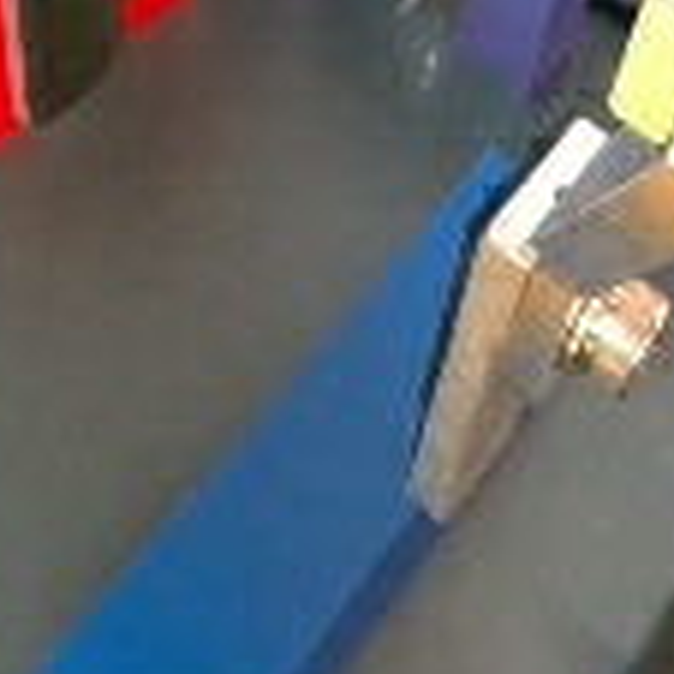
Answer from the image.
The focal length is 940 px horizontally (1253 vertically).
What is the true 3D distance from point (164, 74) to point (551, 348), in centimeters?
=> 23.1 cm
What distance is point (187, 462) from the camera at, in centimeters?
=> 24.3 cm
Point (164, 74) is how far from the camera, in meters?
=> 0.317 m
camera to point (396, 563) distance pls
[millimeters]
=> 211 mm
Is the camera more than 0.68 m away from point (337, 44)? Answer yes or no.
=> no
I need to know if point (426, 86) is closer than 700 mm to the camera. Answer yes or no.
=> yes
